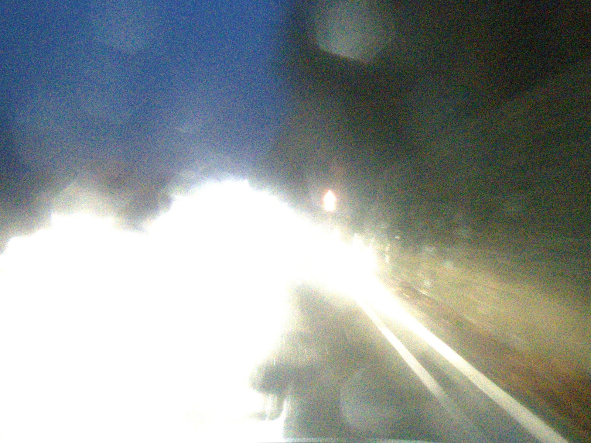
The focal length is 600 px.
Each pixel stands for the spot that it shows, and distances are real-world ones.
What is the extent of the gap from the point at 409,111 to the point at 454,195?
18204 millimetres

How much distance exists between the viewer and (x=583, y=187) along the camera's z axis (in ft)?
18.3

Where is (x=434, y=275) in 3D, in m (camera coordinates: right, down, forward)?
(2.50, 0.92, 10.71)

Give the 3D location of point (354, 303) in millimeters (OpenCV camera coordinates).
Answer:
(1072, 1425, 10886)

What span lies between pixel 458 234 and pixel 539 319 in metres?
3.36

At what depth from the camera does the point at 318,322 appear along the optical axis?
29.1ft

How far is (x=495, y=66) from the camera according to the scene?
46.3ft

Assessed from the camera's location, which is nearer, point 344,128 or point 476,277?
point 476,277

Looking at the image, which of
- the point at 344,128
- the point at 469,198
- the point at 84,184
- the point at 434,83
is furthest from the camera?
the point at 344,128

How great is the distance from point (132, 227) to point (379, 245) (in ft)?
27.6

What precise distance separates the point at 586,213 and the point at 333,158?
39.3 metres

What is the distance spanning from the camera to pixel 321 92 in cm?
3012

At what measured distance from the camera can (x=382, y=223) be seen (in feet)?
56.5

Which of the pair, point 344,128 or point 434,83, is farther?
point 344,128

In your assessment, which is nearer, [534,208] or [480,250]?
[534,208]

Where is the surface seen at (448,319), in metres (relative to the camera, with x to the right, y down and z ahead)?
(2.14, 1.30, 8.28)

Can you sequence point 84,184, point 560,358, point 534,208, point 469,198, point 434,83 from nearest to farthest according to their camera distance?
point 560,358
point 534,208
point 469,198
point 434,83
point 84,184

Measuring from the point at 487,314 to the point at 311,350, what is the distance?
2.50 metres

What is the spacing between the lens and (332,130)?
145 ft

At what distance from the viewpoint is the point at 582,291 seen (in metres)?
5.41

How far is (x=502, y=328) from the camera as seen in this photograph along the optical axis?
7102 millimetres

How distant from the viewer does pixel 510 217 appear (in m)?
7.32

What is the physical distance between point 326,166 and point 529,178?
37.8m
